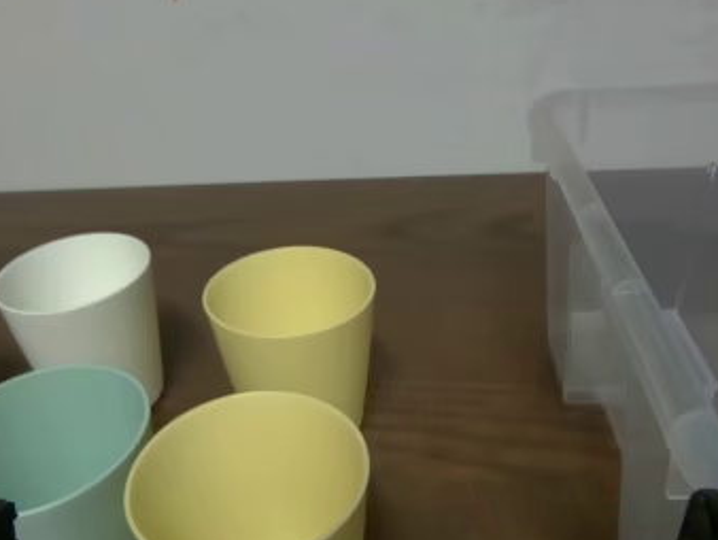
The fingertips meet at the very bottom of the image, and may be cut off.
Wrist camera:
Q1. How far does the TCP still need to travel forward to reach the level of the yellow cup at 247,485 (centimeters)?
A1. 12.7 cm

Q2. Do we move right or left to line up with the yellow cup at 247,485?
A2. Left

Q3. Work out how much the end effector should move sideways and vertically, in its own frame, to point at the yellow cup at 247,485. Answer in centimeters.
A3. 3.1 cm to the left / 10.6 cm down

